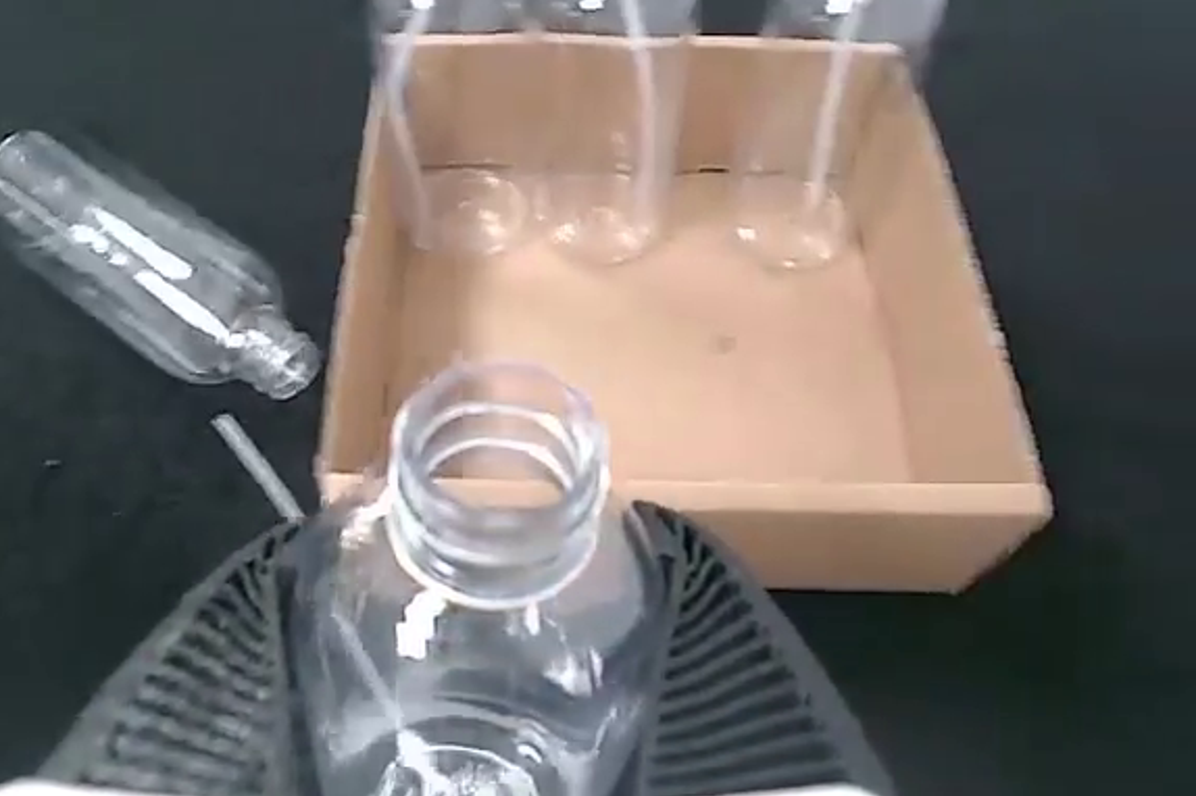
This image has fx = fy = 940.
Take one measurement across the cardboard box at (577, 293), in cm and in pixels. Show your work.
Real size ≈ 14.9 cm
Opposite edges: (345, 270), (998, 335)
Size in the image = sqrt((998 - 345)^2 + (335 - 270)^2) = 656 px
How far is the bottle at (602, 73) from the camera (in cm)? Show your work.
Real size ≈ 3.4 cm
Opposite edges: (551, 73), (684, 73)
Size in the image = 684 - 551 = 133 px
Distance from the camera = focal length * real size / size in the image = 940 * 3.4 / 133 = 24.0 cm
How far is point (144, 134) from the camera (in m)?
0.306
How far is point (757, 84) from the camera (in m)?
0.254
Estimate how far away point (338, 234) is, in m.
0.286
